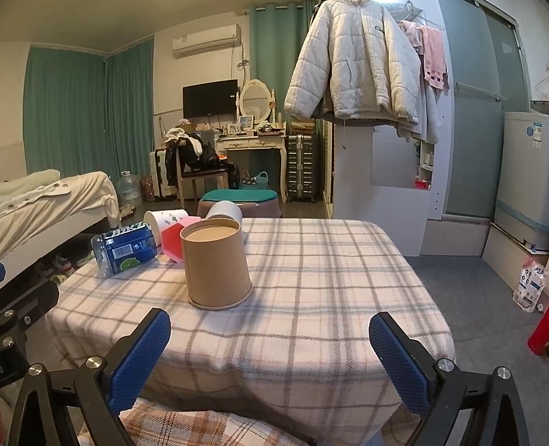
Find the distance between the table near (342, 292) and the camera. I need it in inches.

The table near (342, 292) sits about 11.6 in away.

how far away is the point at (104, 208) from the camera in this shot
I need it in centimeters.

It's roughly 151.0 cm from the lens.

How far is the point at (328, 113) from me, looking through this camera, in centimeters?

It's roughly 109.1 cm from the lens.

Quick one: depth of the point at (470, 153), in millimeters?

I'd say 1134 mm.

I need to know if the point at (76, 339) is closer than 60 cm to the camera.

Yes

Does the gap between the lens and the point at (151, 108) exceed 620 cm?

No

